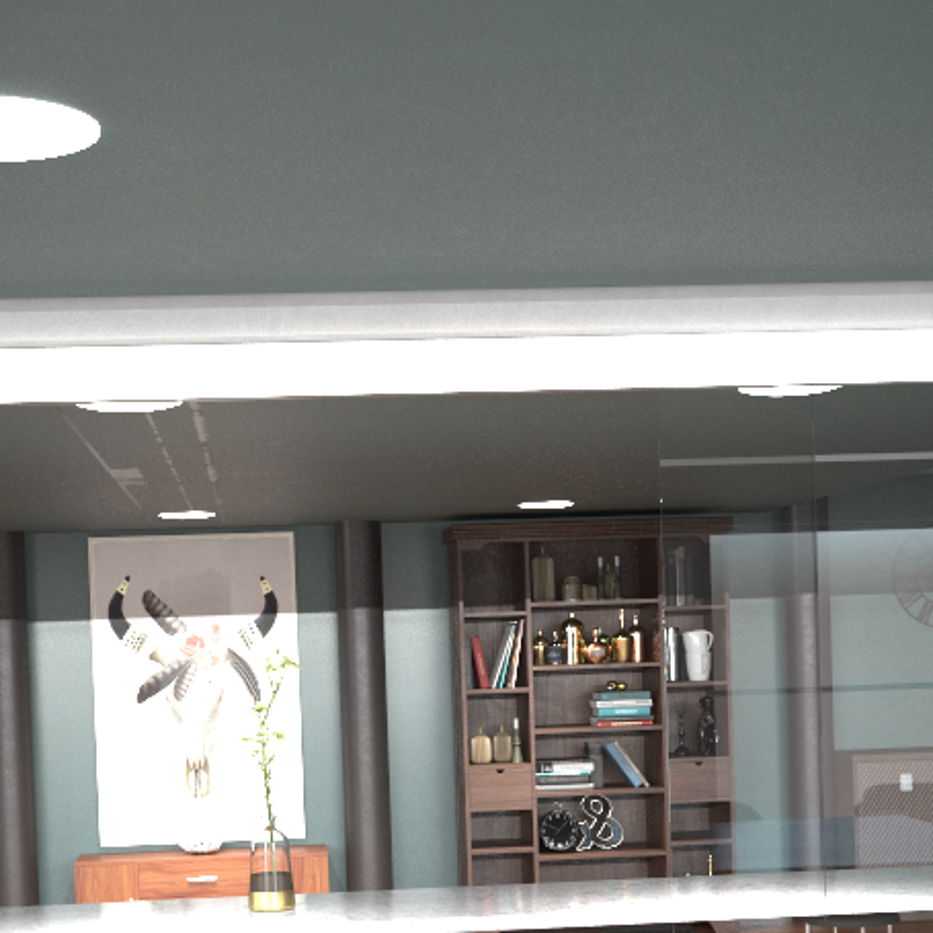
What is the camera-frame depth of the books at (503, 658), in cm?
876.7
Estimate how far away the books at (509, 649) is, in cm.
876.4
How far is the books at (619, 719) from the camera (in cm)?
883.1
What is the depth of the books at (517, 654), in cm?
876.5
